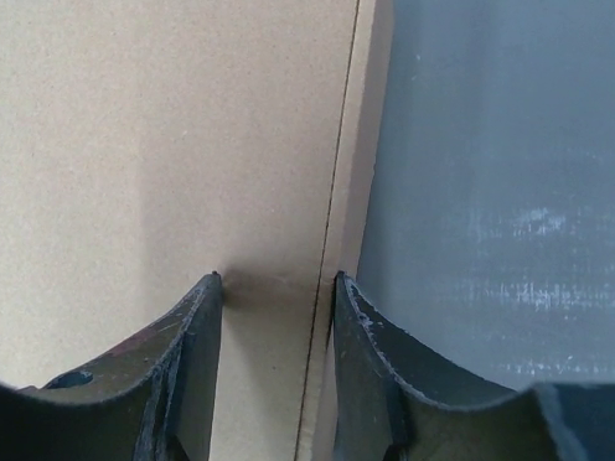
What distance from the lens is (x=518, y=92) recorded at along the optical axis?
18.7 centimetres

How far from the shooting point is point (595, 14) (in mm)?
181

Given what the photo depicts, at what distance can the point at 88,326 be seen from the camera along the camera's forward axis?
0.535ft

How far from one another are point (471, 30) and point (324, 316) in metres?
0.128

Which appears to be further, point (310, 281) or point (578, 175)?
point (578, 175)

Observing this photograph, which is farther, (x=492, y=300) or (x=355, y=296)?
(x=492, y=300)

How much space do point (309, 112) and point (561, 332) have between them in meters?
0.127

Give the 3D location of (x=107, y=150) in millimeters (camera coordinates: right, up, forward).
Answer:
(-67, 27, 160)

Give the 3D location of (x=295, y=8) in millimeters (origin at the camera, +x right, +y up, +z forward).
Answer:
(-4, 68, 147)

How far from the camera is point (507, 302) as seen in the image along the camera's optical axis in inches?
7.48

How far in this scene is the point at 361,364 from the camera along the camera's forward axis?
94 millimetres

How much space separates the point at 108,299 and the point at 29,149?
60mm

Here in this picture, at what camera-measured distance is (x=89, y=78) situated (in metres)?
0.161

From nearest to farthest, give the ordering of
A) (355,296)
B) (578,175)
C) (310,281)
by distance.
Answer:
(355,296)
(310,281)
(578,175)

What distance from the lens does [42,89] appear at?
16.4 centimetres

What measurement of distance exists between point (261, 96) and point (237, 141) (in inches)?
0.63

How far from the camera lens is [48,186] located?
165 mm

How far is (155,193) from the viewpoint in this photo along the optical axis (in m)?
0.157

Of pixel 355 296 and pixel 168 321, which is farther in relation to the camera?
pixel 355 296

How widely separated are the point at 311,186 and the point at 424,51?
8.8cm

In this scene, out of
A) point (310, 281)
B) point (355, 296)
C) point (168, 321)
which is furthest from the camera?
point (310, 281)

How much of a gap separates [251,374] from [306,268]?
38 mm

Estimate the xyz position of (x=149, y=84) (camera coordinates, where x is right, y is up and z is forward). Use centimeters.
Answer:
(-5.2, 4.8, 15.6)
